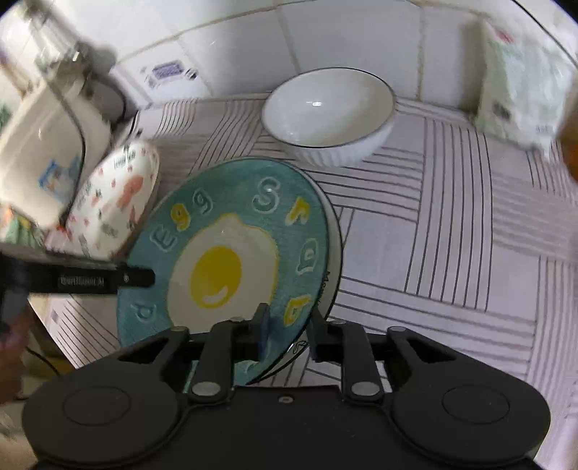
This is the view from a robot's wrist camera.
[request] Is the striped cloth at (452, 224) in excess of 99 millimetres from the lens? Return a boolean.
[reply] true
[request] Quick sanity check: the egg plate at (231, 260) more than 100 millimetres out from the camera? Return a boolean.
[reply] true
[request] Say how far the striped cloth at (452, 224) is from the egg plate at (231, 260). No need to be exact.
[reply] 186 millimetres
